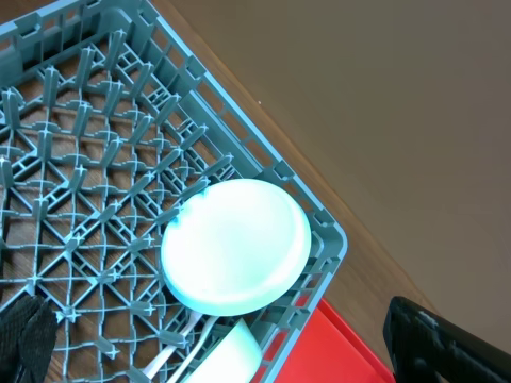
[INFO] the plate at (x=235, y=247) axial distance ahead of gripper: 10 inches
[INFO] the plate left/right of gripper: Right
